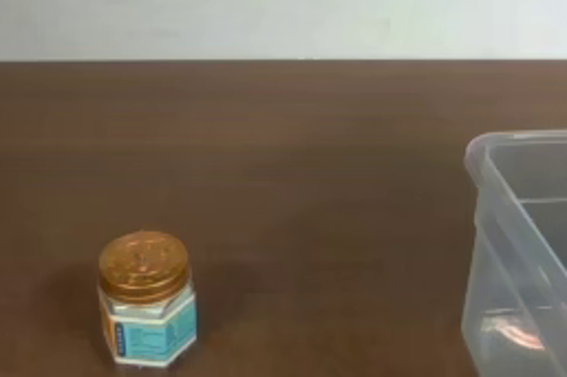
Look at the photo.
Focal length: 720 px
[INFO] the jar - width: 41 millimetres
